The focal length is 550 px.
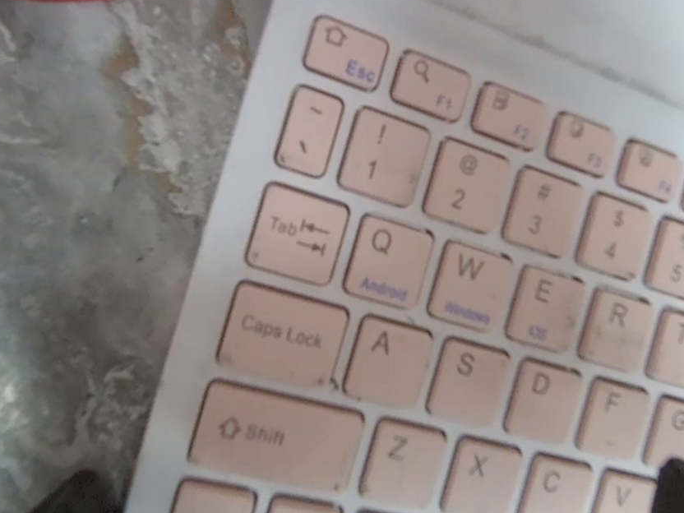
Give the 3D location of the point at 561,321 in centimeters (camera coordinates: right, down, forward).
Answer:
(4.4, 1.2, 11.1)

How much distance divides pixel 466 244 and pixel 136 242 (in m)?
0.059

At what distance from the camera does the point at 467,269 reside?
0.347 feet

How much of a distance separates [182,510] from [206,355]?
0.026 m

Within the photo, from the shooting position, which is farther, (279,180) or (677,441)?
(677,441)

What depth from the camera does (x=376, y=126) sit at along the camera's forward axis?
98 mm

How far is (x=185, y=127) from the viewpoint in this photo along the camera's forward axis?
0.310 ft

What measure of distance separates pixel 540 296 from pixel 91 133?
3.41 inches

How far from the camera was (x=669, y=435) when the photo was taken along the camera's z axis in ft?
0.393

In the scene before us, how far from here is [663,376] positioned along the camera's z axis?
11.7cm

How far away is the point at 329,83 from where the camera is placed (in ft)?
0.313

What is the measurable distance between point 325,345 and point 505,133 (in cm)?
5.0

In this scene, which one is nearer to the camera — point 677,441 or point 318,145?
point 318,145

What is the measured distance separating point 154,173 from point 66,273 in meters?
0.021

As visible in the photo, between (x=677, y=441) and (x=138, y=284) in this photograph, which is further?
(x=677, y=441)

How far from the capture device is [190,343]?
0.100 m

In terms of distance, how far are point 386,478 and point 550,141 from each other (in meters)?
0.068

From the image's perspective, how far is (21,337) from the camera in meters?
0.098

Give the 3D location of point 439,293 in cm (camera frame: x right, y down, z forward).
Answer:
(1.9, 0.6, 10.6)

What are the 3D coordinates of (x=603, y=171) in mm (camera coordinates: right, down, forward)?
(53, -16, 107)

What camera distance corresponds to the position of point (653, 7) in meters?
0.102
